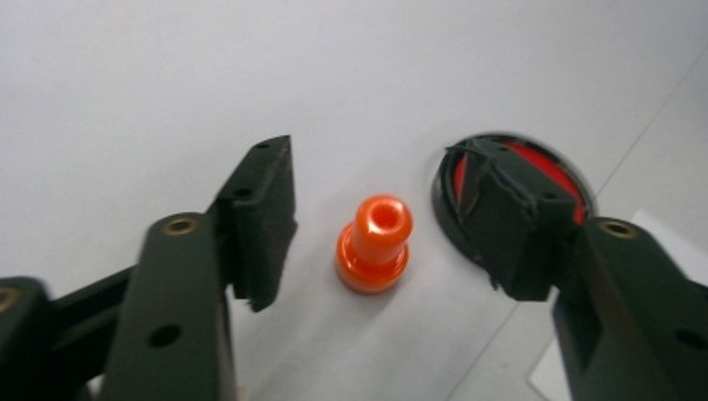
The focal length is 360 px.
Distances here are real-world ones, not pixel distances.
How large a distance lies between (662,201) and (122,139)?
0.831 feet

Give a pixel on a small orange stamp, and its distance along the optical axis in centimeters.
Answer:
[373,244], 11.2 centimeters

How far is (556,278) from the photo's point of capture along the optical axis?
0.271ft

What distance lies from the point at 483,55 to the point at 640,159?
0.340ft

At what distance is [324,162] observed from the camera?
0.162m

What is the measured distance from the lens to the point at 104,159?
0.489 feet

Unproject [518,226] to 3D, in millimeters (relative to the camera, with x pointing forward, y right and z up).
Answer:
(85, 39, -6)

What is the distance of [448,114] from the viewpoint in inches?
7.49

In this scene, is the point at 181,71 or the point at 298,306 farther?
the point at 181,71

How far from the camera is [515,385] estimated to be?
0.122m

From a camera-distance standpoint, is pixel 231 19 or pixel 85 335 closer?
pixel 85 335

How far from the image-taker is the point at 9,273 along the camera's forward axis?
121 millimetres

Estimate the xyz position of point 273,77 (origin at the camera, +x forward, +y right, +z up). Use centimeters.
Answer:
(18.8, -4.2, 6.4)

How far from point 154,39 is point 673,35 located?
0.350m

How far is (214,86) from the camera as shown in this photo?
179 mm

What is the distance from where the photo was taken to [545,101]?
0.206 m

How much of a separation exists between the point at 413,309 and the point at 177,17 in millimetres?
202

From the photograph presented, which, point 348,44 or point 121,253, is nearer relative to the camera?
point 121,253
